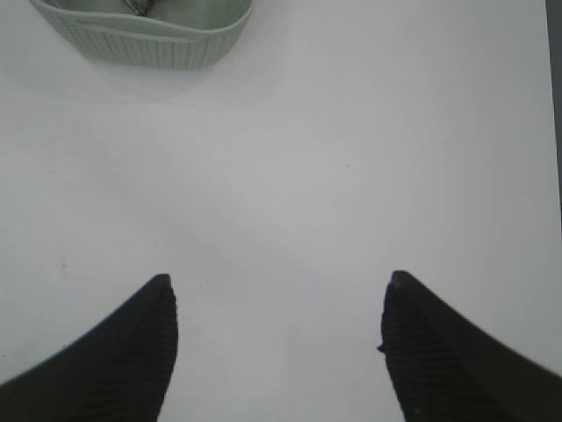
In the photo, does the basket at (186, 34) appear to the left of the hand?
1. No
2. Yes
2
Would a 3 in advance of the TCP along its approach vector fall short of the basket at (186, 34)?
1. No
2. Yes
2
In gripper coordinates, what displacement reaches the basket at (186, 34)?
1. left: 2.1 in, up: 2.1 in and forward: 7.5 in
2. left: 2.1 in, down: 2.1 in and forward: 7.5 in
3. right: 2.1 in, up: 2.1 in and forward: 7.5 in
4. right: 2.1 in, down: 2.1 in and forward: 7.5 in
1
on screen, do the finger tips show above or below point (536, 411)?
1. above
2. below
1
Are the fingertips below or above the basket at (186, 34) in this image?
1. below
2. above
1
